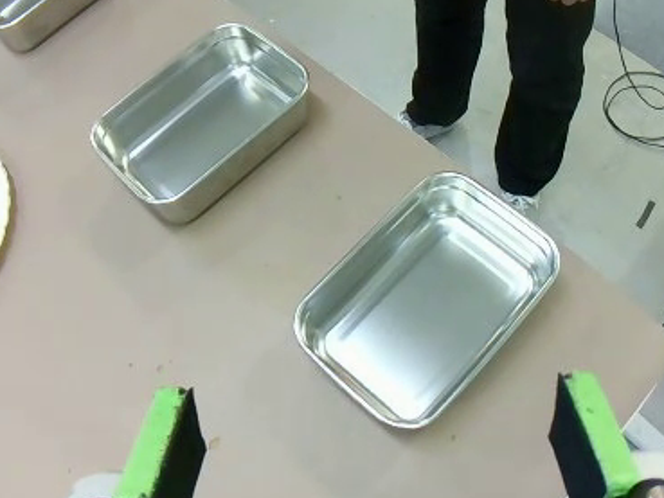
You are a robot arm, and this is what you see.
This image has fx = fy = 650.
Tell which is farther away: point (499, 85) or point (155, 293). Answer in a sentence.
It's point (499, 85).
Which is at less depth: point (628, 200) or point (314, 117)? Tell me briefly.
Point (314, 117), it seems.
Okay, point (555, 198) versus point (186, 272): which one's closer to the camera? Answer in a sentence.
It looks like point (186, 272) is nearer.
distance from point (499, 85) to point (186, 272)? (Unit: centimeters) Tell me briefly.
Somewhere around 139.2 centimetres.
